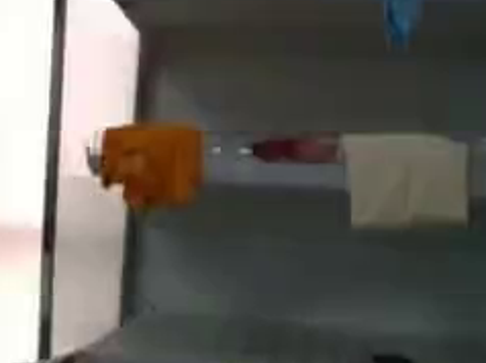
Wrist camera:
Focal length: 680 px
<question>Is the cream cloth at (407,168)'s width bigger than 9 centimeters?</question>
<answer>Yes.</answer>
<question>Grasp planning: width of the orange cloth at (150,149)? In cm, please. Tell me briefly.</question>
<answer>For the orange cloth at (150,149), the width is 18.4 centimeters.</answer>
<question>What's the range from the camera to the orange cloth at (150,149)? In cm, please. Tell me briefly.</question>
<answer>The camera is separated from the orange cloth at (150,149) by 119.4 centimeters.</answer>
